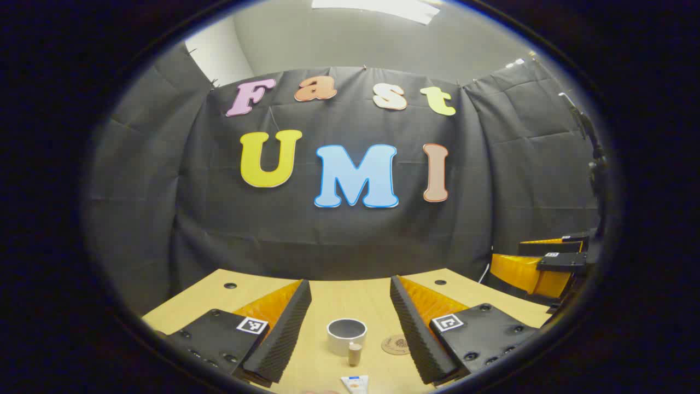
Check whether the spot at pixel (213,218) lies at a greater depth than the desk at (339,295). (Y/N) Y
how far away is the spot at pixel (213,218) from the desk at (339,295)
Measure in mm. About 668 mm
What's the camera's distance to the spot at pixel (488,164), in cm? About 61.3 cm
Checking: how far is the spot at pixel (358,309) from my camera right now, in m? About 0.432 m
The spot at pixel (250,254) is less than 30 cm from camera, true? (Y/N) N
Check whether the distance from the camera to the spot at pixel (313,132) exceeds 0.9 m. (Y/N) N
